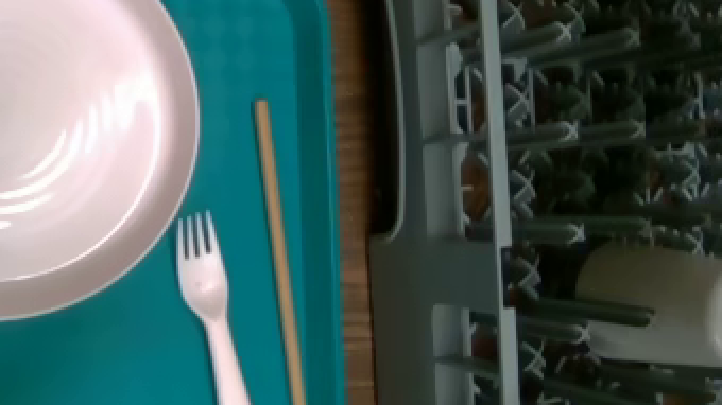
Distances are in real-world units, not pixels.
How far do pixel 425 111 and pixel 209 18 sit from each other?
0.12 metres

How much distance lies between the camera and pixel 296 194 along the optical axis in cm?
38.7

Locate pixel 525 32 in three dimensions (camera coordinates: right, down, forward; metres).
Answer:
(0.099, -0.104, 0.436)

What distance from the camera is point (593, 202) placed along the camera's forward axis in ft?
1.56

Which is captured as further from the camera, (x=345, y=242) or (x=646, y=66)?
(x=646, y=66)

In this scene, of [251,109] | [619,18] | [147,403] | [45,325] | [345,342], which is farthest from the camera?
[619,18]

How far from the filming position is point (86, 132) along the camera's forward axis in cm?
32.4

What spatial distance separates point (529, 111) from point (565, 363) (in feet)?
0.54

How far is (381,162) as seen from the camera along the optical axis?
16.54 inches

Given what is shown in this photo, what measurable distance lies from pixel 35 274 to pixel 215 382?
10.8cm

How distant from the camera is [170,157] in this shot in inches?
13.26

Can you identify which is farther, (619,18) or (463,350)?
(619,18)

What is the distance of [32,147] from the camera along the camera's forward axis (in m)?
0.31

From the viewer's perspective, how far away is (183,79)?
33.6 centimetres

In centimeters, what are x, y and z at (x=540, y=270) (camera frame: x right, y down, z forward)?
(11.4, 4.4, 46.4)

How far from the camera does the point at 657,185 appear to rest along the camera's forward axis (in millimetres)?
514

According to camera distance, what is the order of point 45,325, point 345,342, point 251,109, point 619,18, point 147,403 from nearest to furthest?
point 45,325, point 147,403, point 251,109, point 345,342, point 619,18

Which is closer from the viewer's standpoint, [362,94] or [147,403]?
[147,403]

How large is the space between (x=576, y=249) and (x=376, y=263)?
140 millimetres

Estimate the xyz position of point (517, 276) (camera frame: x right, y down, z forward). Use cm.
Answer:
(9.4, 4.5, 43.7)

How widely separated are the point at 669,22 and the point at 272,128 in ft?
1.01

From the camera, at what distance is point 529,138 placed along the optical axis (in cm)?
38.5

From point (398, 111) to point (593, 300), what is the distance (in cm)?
17.2
